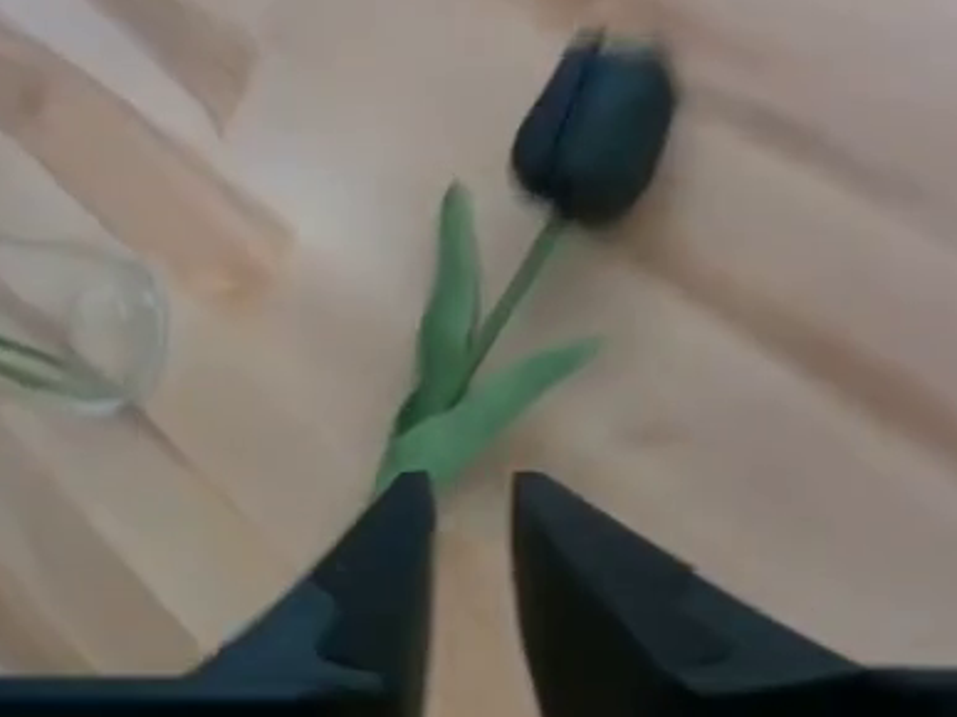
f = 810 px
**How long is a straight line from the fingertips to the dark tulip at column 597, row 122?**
0.112 meters

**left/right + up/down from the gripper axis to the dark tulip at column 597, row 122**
0.032 meters right, then 0.046 meters up

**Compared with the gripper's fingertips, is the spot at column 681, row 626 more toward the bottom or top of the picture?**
bottom

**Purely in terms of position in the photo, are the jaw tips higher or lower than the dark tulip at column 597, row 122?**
lower

